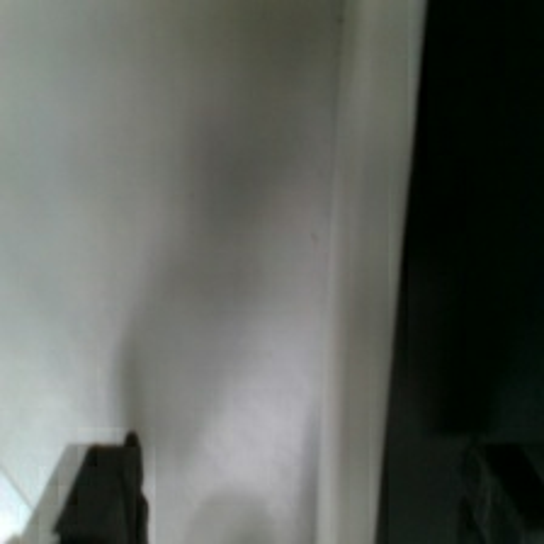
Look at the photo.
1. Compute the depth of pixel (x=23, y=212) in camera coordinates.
about 7.9 centimetres
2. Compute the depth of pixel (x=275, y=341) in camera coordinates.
about 8.3 centimetres
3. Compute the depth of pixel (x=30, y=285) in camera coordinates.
about 8.2 centimetres
